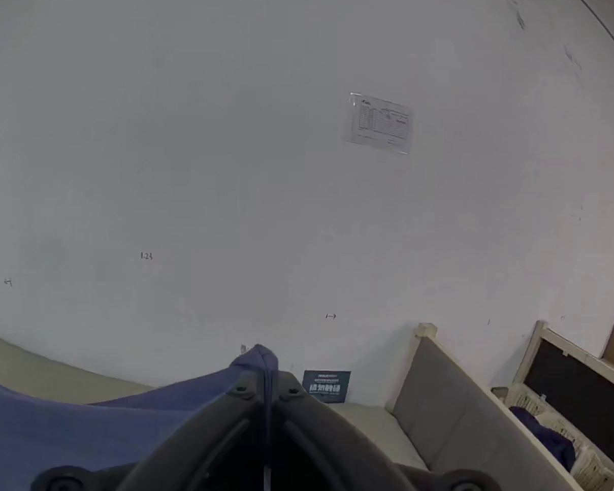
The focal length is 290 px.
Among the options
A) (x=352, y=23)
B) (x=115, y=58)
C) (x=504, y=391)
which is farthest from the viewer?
(x=504, y=391)

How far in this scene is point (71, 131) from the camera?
670 millimetres

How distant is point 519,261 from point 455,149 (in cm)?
58.0

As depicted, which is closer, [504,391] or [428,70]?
[428,70]

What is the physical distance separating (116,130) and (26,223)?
19.19 inches

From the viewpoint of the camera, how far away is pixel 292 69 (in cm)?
77.3

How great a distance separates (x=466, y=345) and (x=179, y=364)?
1.138 metres

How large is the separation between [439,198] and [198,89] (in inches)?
33.32

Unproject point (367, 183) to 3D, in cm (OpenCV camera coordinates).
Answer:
(19.0, -19.1, 87.6)

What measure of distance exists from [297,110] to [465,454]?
105.4cm

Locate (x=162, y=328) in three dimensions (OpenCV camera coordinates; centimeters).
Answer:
(-46.5, 27.2, 83.3)

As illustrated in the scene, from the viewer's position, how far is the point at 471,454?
0.522 m

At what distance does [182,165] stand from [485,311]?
1257mm

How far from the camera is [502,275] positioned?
103.7cm

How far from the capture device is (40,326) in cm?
73.9

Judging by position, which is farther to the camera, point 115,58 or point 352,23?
point 352,23

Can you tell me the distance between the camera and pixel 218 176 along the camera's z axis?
794 millimetres

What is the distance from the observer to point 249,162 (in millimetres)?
803

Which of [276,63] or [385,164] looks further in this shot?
[385,164]

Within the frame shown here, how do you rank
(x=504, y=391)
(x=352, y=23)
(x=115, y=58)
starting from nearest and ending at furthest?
(x=115, y=58) < (x=352, y=23) < (x=504, y=391)

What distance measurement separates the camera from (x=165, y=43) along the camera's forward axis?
0.679 metres

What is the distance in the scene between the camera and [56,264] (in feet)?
2.391

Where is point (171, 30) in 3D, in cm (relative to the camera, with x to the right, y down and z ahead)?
(-40.1, -68.6, 67.3)
